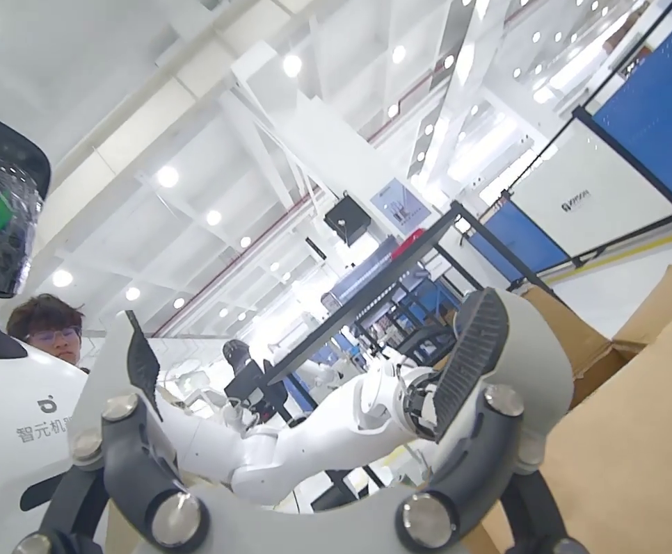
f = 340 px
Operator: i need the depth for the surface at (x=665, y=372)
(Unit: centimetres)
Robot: 31.4 centimetres
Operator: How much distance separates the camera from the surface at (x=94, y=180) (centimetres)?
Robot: 332.8 centimetres
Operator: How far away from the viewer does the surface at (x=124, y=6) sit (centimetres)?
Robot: 282.7 centimetres
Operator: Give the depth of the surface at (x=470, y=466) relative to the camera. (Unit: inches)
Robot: 2.7 inches
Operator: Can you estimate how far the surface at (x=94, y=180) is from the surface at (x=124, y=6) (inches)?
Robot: 66.3 inches
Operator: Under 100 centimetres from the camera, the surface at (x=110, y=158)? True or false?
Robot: False
